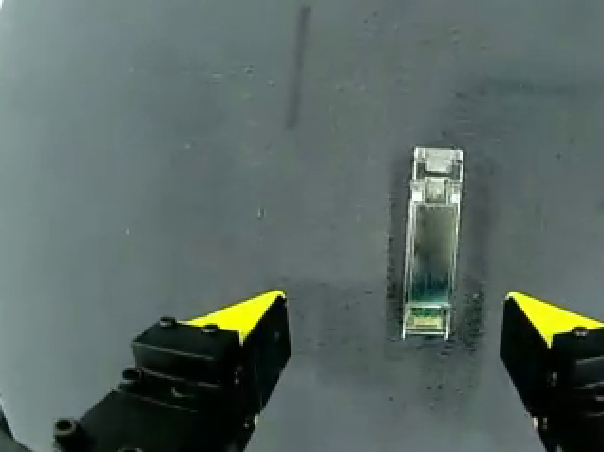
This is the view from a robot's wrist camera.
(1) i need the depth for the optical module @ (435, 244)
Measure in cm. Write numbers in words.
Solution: Eleven centimetres
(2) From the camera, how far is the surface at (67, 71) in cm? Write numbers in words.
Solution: Fourteen centimetres
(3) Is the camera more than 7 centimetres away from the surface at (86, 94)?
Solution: Yes
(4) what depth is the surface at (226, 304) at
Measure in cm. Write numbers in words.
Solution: Fourteen centimetres
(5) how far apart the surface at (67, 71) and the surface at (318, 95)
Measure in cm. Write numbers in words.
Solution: Twelve centimetres
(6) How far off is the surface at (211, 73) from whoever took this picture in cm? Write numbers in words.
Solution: Thirteen centimetres
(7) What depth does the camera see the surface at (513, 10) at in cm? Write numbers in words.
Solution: Ten centimetres
